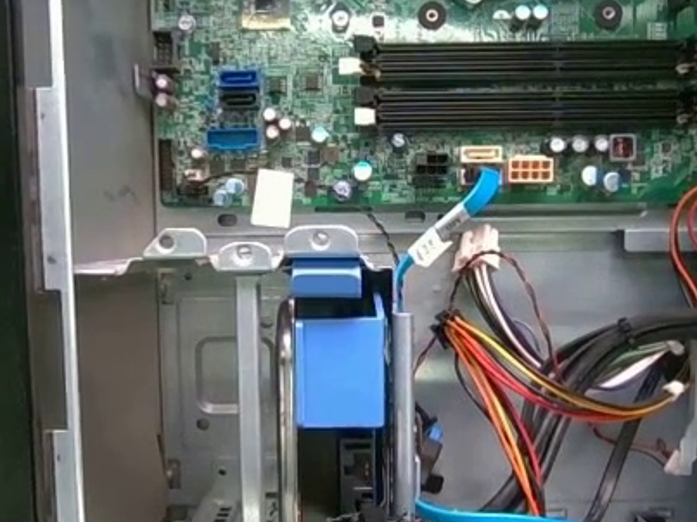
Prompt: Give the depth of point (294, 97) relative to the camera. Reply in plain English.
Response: Measured from the camera, point (294, 97) is 0.302 m away.

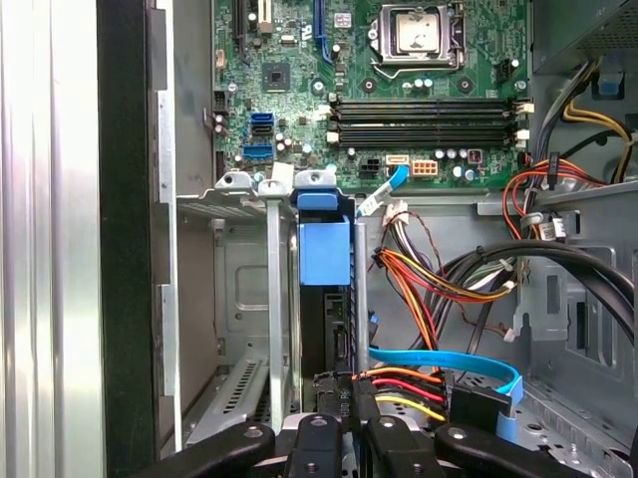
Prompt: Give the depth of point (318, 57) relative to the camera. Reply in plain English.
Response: Measured from the camera, point (318, 57) is 0.309 m away.

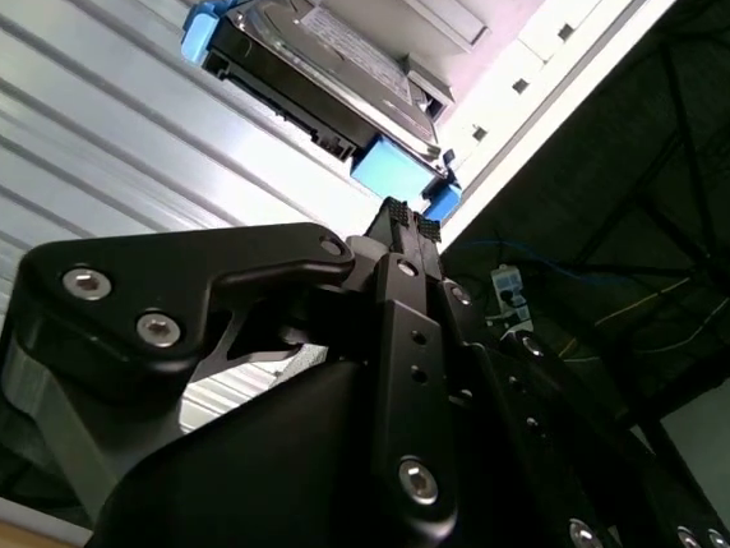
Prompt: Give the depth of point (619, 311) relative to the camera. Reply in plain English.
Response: Measured from the camera, point (619, 311) is 1.411 m away.

